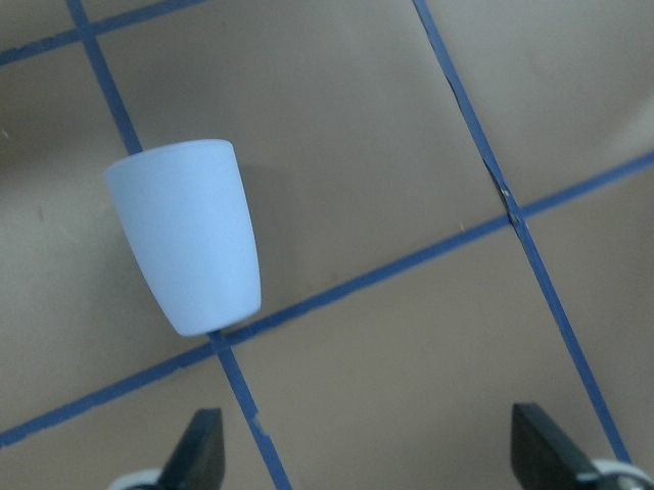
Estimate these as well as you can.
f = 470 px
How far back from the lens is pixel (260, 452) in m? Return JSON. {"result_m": 0.325}
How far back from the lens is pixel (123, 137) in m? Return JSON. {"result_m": 0.329}
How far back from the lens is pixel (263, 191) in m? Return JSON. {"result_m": 0.340}
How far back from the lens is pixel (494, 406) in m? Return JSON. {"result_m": 0.351}
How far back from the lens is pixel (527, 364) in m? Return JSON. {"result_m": 0.357}
